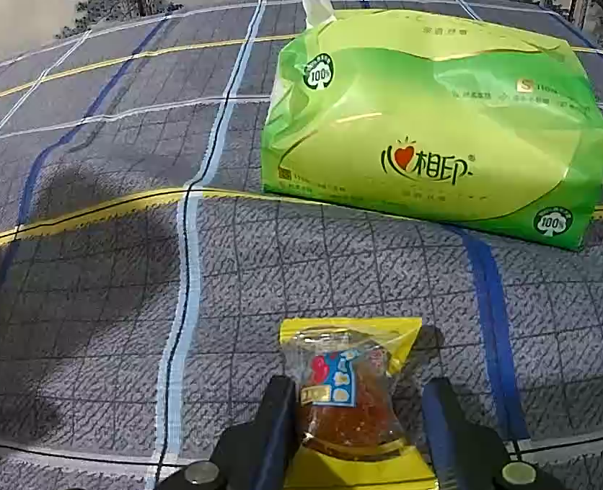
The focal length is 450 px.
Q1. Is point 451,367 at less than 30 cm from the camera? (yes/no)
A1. yes

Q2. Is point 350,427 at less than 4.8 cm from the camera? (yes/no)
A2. no

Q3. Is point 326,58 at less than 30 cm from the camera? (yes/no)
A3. yes

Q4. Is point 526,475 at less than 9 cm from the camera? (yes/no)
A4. yes

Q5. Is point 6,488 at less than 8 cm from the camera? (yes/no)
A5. no

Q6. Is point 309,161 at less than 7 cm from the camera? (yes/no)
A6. no

